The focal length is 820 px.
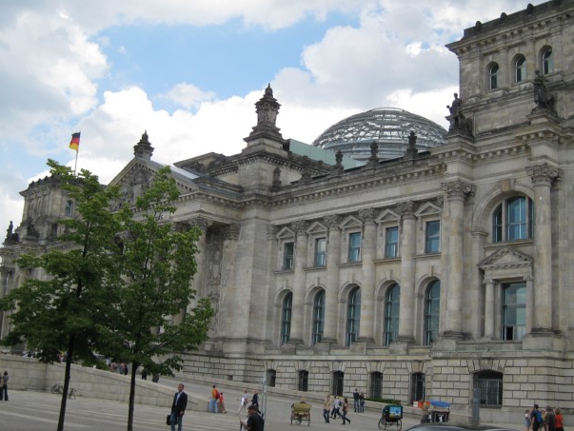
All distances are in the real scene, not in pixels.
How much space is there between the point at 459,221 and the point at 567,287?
742 centimetres

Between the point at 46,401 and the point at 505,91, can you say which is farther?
the point at 505,91

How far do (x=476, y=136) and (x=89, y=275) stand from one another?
106ft

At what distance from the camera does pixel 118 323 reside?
22314mm

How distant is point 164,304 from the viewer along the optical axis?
2276 centimetres

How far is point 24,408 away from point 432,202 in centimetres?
2867

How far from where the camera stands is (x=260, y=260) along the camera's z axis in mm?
63266

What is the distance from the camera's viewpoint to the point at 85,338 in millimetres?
22522

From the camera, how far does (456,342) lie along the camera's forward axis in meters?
46.6

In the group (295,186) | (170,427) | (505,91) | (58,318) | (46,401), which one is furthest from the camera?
(295,186)

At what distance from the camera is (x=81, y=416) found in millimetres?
32563

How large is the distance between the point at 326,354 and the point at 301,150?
2053cm

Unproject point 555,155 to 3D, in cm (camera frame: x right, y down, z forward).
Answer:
(1505, -336, 4596)

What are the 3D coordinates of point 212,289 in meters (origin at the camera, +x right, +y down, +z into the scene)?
(-5.79, 5.79, 64.54)

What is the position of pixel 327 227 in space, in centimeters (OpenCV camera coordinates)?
(295, 89, 5944)

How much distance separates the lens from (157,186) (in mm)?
24253

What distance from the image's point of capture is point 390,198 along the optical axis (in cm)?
5510

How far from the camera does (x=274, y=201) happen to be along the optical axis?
6355cm

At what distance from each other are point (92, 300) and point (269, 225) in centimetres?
4202

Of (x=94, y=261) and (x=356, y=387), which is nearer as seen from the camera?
(x=94, y=261)

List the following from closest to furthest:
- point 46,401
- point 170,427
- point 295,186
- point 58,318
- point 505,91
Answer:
point 58,318 → point 170,427 → point 46,401 → point 505,91 → point 295,186

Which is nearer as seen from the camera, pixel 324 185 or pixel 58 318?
pixel 58 318

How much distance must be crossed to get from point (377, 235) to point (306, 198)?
7.52 m
